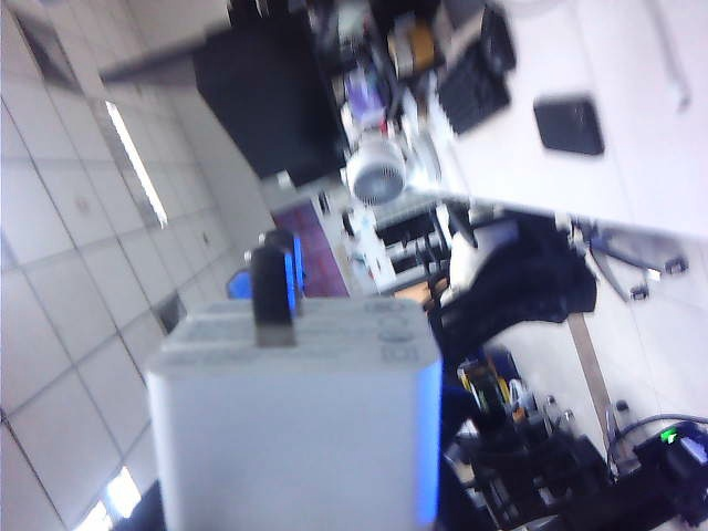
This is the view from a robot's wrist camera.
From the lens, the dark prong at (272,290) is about 0.3 ft away.
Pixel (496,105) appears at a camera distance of 2.8 ft.
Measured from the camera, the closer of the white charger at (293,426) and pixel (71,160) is the white charger at (293,426).
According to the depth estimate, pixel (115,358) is 10.1 ft from the camera.
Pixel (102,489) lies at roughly 8.8 ft from the camera.
